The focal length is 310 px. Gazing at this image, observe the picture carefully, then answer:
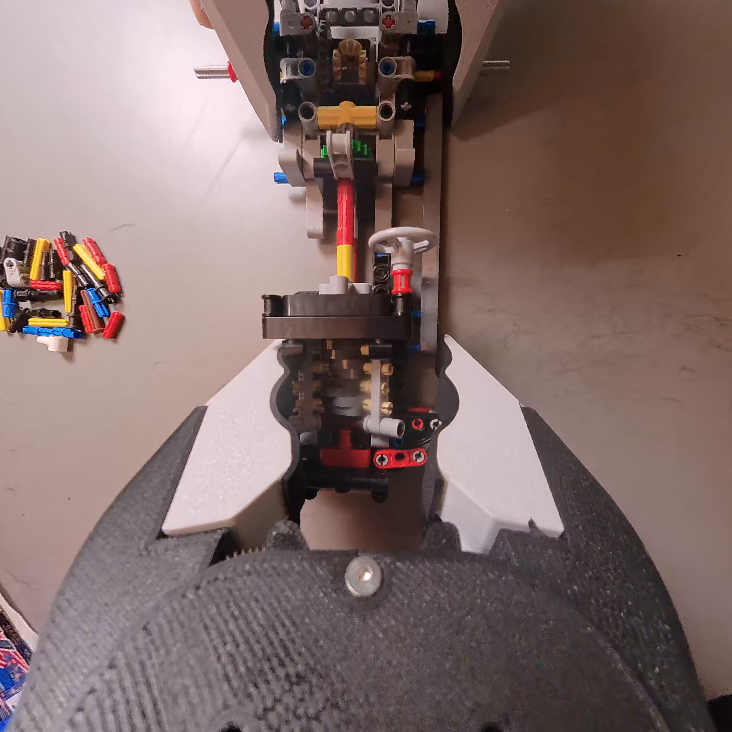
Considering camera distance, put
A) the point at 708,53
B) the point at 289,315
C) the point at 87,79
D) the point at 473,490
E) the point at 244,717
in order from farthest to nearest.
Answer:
the point at 87,79, the point at 708,53, the point at 289,315, the point at 473,490, the point at 244,717

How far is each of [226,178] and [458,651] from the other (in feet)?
0.655

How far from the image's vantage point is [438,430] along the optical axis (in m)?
0.083

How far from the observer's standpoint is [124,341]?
0.569ft

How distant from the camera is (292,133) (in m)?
0.133

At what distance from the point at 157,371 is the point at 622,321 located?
0.791 feet

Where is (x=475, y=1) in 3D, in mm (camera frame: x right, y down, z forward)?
(35, -116, 97)

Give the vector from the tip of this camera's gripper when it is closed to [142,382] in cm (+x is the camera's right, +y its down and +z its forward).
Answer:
(-12.7, 2.4, 2.2)

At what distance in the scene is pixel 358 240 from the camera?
0.153 metres

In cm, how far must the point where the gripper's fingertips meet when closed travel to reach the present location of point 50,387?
19.0

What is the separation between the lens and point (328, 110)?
12.5 centimetres

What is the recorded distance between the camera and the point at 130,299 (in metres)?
0.171

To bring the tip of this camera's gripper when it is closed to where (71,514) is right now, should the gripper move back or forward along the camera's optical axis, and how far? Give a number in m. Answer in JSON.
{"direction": "forward", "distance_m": 0.033}

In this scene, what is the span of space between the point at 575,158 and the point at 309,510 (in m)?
0.219

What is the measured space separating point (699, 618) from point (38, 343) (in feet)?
1.252

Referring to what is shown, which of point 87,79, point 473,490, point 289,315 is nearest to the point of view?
point 473,490

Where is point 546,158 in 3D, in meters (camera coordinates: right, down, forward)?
(0.084, -0.097, 0.143)

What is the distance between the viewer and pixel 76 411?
18.0 centimetres

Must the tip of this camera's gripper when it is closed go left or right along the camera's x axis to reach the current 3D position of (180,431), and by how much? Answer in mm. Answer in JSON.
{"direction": "left", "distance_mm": 50}

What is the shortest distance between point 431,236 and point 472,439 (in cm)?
6.8

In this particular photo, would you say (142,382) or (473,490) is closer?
(473,490)

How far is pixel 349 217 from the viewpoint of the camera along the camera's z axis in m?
0.130

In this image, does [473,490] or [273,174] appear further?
[273,174]

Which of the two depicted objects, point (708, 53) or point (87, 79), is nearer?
point (708, 53)

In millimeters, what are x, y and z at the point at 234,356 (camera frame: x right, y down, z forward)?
(-72, -5, 168)

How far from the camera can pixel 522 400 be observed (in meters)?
0.153

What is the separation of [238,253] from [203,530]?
142mm
